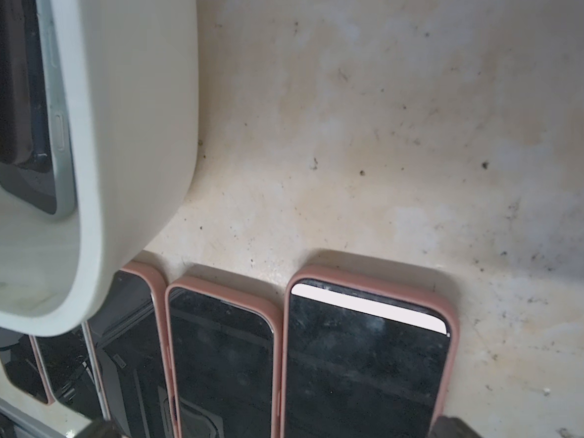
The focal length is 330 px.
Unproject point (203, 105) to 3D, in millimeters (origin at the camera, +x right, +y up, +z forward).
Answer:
(-42, 49, 154)

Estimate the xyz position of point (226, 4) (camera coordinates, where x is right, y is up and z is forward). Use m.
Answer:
(-0.027, 0.081, 0.136)

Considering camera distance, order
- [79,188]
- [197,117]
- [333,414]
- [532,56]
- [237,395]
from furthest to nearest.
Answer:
[237,395]
[333,414]
[197,117]
[532,56]
[79,188]

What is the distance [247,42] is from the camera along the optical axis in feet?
0.450

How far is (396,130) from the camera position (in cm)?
12.6

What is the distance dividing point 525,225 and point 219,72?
0.430ft

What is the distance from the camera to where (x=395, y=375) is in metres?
0.143

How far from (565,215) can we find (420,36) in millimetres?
73

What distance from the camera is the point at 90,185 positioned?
85 millimetres

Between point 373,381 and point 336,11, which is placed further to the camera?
point 373,381

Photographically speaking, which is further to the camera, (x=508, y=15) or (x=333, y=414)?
(x=333, y=414)

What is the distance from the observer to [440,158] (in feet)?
0.404

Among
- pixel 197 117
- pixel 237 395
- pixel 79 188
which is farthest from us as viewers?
pixel 237 395

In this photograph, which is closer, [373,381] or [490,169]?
[490,169]

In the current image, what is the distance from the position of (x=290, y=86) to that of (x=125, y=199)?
7.6cm

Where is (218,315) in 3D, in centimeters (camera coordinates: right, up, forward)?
(-4.0, -4.8, 17.4)

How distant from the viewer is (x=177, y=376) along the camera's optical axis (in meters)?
0.202

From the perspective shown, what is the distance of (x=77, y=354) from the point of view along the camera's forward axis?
0.803 feet

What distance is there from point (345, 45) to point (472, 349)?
122 mm

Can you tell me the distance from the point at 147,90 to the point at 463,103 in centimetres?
10.3

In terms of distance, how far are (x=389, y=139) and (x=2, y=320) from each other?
0.544ft

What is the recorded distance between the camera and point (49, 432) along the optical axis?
0.327m

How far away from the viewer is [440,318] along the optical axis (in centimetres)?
12.9
